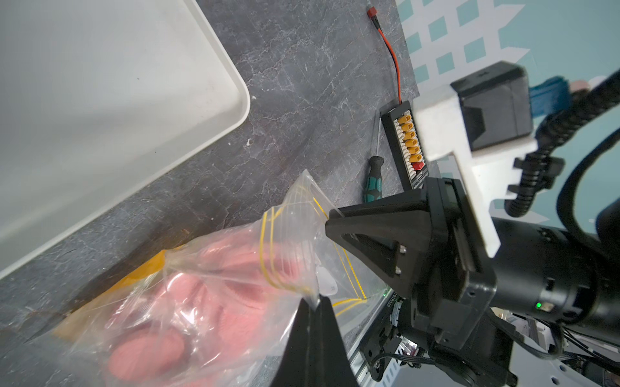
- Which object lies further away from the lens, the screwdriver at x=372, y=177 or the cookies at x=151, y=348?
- the screwdriver
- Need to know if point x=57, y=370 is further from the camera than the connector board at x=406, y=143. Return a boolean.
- false
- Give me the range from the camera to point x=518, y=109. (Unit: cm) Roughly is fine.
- approximately 9cm
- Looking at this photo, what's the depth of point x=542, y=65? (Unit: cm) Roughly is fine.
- approximately 34cm
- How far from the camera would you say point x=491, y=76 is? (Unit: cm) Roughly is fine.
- approximately 10cm
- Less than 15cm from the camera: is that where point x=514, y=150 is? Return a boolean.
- true
